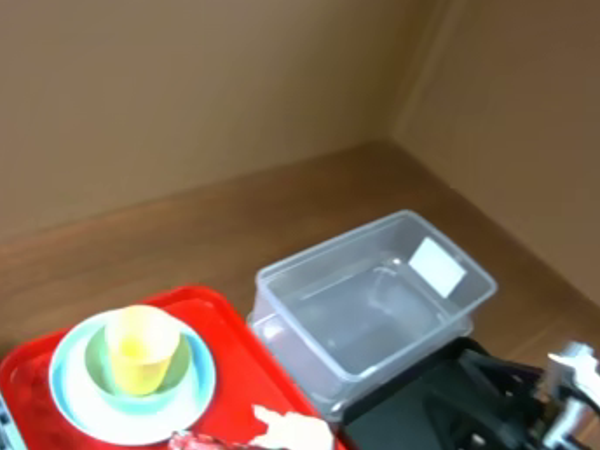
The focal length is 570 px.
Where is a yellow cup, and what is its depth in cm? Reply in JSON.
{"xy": [145, 330], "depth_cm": 60.7}
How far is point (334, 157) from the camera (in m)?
1.097
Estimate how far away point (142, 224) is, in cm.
85.1
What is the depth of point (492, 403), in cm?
57.4
